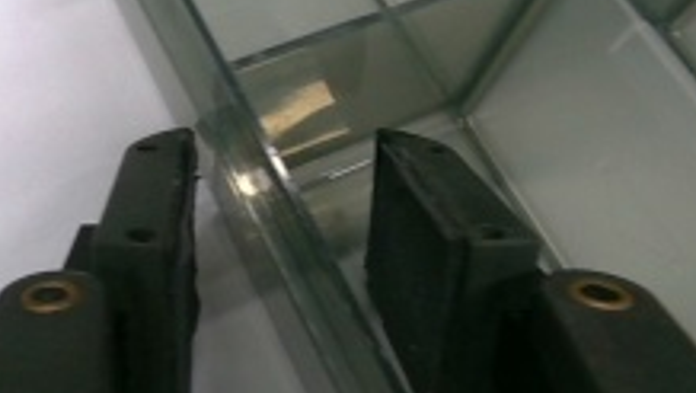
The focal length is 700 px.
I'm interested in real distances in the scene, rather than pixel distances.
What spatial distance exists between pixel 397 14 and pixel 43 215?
2.52 inches

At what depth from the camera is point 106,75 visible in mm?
118

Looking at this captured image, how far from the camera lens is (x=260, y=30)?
0.420 ft

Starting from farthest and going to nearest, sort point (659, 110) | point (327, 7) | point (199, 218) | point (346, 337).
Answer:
point (327, 7)
point (199, 218)
point (659, 110)
point (346, 337)

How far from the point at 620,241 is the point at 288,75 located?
0.055 meters

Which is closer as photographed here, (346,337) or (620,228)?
(346,337)

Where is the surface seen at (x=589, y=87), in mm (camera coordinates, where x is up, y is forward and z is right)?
(15, 99, 32)

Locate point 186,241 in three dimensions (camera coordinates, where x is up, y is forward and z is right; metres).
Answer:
(-0.005, 0.080, -0.019)

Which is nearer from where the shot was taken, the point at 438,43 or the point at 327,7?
the point at 438,43

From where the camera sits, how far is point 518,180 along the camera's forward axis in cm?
12.1

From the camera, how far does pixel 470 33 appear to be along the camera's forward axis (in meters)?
0.099

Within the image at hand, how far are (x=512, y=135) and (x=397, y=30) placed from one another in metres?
0.038

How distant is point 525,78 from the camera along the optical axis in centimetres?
10.9

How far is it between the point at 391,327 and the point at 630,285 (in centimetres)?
2.9

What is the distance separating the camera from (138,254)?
0.218ft

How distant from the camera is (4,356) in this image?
54mm

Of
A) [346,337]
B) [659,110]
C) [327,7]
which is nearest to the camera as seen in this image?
[346,337]

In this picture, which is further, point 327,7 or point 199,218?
point 327,7

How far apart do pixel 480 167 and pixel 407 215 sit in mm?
44

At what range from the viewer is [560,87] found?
103 millimetres

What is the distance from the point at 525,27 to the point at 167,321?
0.066m

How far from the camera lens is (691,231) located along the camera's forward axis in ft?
0.309

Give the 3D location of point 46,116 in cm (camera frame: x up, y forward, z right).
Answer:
(1.4, 11.3, -5.2)
